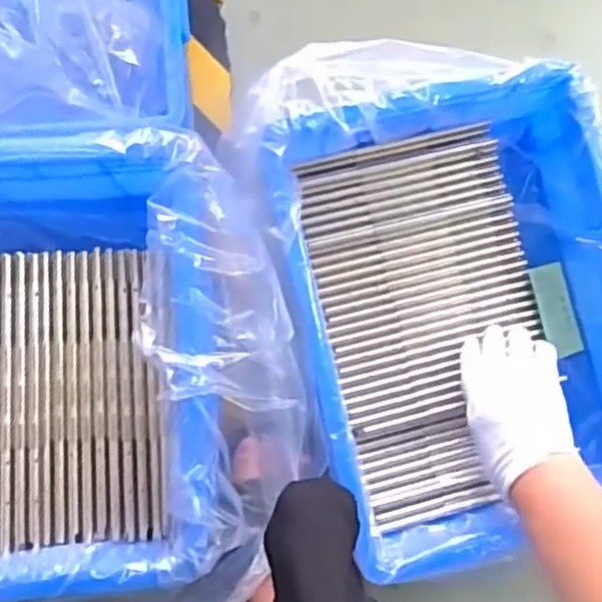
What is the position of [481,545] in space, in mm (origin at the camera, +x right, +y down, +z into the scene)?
(150, 203, 560)

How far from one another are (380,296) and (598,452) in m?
0.267

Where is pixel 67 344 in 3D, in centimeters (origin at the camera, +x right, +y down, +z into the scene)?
(-17.4, 3.2, 51.5)

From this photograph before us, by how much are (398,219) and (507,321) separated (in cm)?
14.4

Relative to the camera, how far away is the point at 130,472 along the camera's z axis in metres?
0.509

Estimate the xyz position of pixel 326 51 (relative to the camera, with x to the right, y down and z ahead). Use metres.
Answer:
(0.023, -0.224, 0.602)

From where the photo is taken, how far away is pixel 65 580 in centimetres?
45.4

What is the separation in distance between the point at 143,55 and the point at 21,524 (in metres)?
0.414

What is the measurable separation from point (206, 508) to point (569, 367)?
417 millimetres

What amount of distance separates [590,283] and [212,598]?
43.8 cm

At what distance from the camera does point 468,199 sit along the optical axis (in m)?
0.672

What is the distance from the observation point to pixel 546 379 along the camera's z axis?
0.578 m

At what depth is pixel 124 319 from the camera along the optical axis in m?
0.516

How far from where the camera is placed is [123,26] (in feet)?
2.058

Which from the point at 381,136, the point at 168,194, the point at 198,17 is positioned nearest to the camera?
the point at 168,194

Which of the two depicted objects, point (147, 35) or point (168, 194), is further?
point (147, 35)

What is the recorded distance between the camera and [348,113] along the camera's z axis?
1.932ft

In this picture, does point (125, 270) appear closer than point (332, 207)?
Yes

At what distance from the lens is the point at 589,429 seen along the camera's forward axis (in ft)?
2.218

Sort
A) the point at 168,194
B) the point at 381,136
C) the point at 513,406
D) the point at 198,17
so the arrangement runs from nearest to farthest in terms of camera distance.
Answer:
the point at 168,194
the point at 513,406
the point at 381,136
the point at 198,17

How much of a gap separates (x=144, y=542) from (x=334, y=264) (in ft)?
0.961

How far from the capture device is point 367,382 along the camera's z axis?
0.643m
